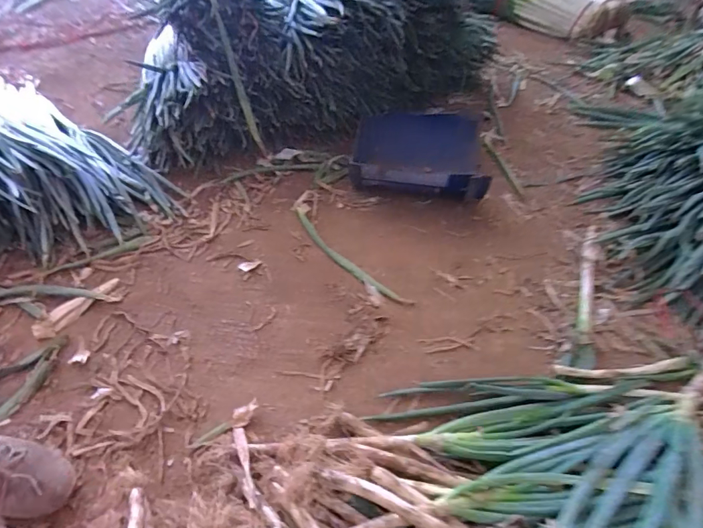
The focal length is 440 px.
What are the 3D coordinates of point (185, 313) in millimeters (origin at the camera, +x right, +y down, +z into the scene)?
(-366, 110, 971)

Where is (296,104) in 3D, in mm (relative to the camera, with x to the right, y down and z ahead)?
(-185, -535, 1476)

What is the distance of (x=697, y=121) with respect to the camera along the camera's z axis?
1409 mm

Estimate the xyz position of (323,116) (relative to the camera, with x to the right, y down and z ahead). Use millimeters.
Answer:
(-97, -502, 1505)

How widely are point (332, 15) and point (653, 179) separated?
1.132 m

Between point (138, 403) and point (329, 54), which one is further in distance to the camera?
point (329, 54)

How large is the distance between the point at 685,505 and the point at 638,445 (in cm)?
10.5

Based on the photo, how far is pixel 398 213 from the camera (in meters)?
1.276

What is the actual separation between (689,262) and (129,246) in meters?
1.433

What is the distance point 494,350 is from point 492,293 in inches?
6.49

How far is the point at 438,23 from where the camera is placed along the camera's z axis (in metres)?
1.472

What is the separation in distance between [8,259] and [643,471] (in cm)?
140.9

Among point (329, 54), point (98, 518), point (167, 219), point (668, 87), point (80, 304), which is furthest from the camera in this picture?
point (668, 87)

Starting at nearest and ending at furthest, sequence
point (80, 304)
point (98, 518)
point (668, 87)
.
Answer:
point (98, 518)
point (80, 304)
point (668, 87)

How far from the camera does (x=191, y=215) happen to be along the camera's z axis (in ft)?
3.969

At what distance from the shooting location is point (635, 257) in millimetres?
1197

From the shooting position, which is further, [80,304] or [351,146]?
[351,146]

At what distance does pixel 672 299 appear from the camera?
1.107 meters

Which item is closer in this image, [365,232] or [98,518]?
[98,518]

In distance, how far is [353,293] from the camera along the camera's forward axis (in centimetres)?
105.0

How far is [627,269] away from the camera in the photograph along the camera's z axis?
3.888 feet

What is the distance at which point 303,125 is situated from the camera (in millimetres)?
1516

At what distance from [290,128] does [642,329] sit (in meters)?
1.191
